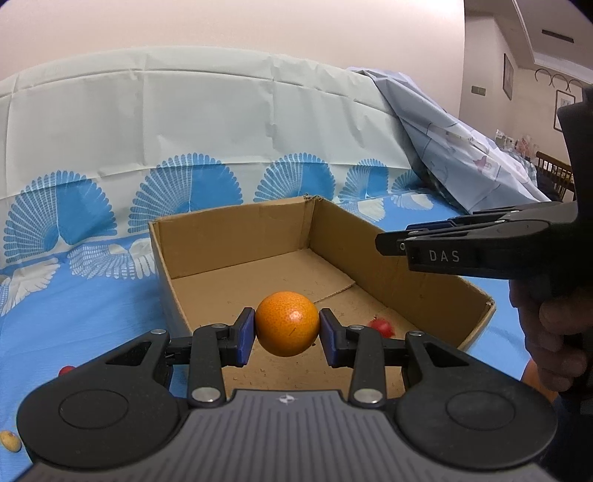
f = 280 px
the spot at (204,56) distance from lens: 0.50 metres
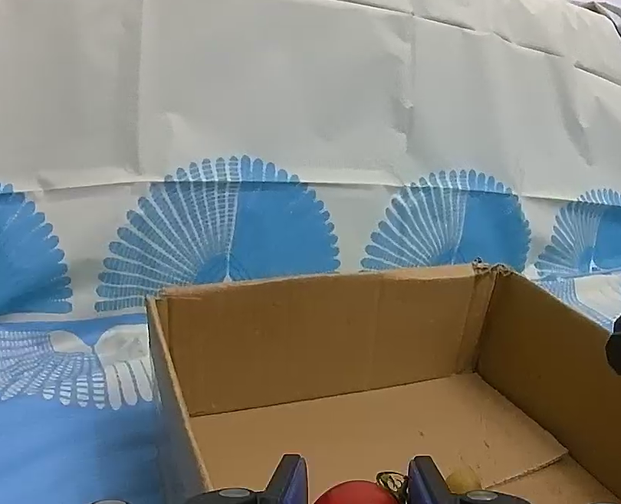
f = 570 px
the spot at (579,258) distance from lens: 0.84 metres
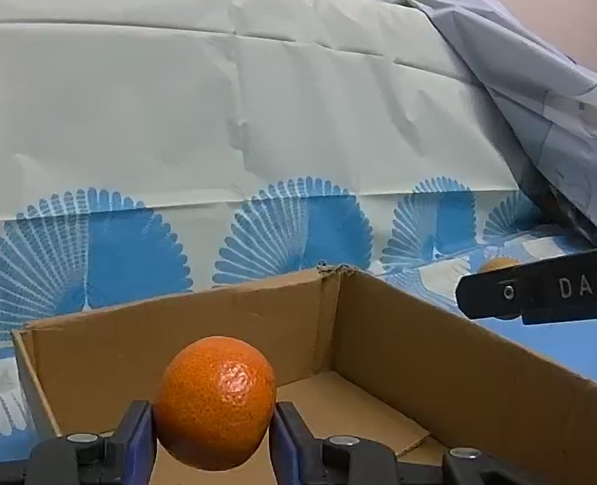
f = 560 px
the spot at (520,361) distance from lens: 0.35 metres
